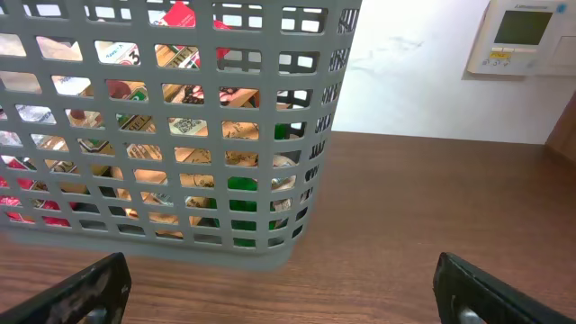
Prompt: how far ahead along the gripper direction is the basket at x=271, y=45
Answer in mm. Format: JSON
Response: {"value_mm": 102}

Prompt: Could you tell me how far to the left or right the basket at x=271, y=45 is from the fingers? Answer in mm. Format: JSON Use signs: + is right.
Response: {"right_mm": -8}

